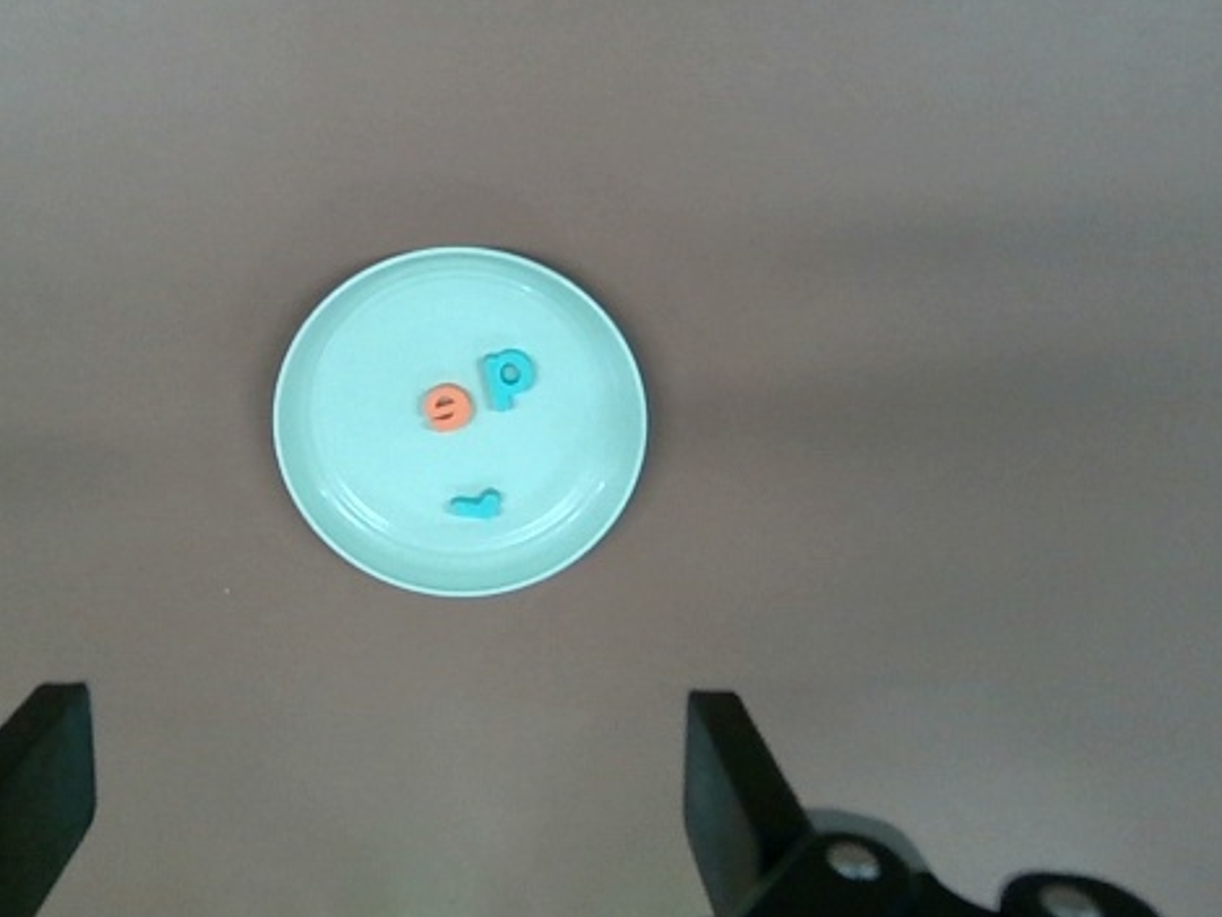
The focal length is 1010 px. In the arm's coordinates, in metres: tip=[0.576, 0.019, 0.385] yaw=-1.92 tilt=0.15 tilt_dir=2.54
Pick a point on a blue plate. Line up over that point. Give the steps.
Blue plate: at (462, 425)
Spot straight below the gripper: (463, 275)
Gap right in the image ~ -0.001 m
Gap up in the image ~ -0.084 m
Image right, in the arm's axes = (cos(yaw), sin(yaw)) = (cos(-1.92), sin(-1.92)) = (-0.342, -0.940)
Image up, in the arm's axes = (-sin(yaw), cos(yaw)) = (0.940, -0.342)
Move = gap right * image right + gap up * image up = -0.001 * (-0.342, -0.940) + (-0.084) * (0.940, -0.342) = (-0.079, 0.030) m
Goal = tip + move = (0.576, 0.019) + (-0.079, 0.030) = (0.497, 0.049) m
Distance to move = sqrt((-0.079)**2 + 0.030**2) = 0.085 m
Already lined up (within 0.02 m)? 0.085 >= 0.02, so no
